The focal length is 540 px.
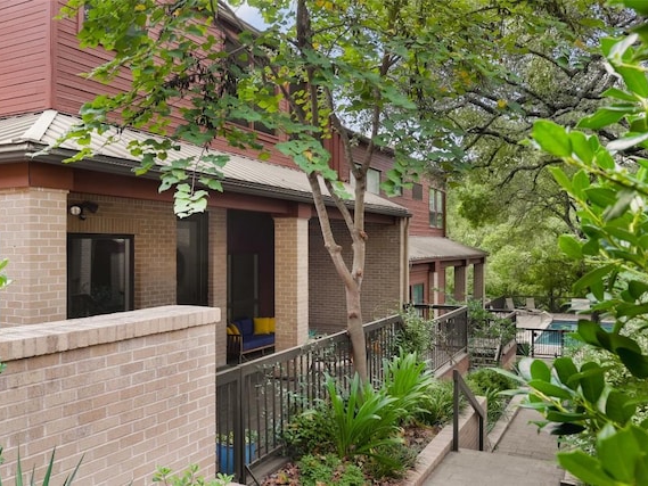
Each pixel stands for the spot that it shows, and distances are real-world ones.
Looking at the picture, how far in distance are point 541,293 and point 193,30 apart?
30817mm

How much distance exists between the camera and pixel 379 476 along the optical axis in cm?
533

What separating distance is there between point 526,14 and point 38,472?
6666mm

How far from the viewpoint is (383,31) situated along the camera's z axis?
6272mm

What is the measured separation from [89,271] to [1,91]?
296cm

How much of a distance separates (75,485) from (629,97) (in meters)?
3.73

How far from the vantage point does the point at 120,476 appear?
3.76 meters

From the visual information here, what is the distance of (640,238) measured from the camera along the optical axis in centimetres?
85

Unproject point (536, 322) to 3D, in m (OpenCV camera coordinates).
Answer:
(10.60, 3.97, 27.13)

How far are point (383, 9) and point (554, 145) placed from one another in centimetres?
686

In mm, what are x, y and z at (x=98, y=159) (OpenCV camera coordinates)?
(-2596, -957, 6199)

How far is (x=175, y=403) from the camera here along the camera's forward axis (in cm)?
427

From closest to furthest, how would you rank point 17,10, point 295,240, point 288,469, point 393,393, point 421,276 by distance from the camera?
point 288,469 → point 393,393 → point 17,10 → point 295,240 → point 421,276

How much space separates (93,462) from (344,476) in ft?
7.64

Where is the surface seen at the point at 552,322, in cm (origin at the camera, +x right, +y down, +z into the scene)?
(1165, 406, 2774)

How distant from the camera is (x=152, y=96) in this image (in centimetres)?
550

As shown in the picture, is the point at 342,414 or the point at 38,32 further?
the point at 38,32

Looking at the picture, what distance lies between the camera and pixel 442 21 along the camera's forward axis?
6.73 m

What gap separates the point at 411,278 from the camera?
1759 centimetres

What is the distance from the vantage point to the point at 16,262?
591cm

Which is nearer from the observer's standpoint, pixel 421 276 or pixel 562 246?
pixel 562 246

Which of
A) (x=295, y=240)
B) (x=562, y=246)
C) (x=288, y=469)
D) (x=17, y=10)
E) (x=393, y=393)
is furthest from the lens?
(x=295, y=240)

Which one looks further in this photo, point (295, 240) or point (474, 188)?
point (474, 188)
